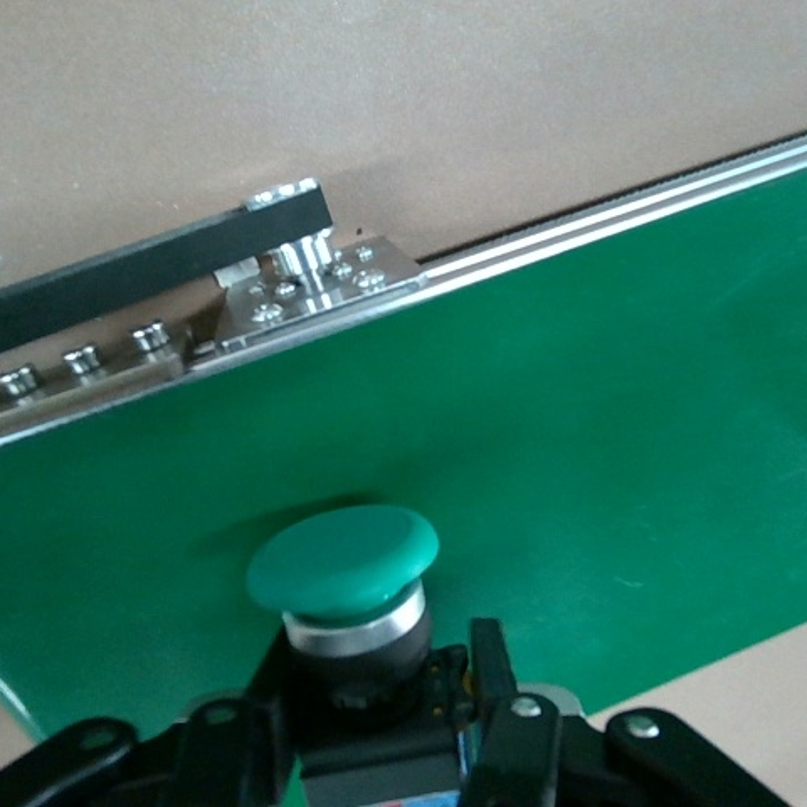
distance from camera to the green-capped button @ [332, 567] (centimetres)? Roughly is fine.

13 cm

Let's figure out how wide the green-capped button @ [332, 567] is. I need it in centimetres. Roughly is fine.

4 cm

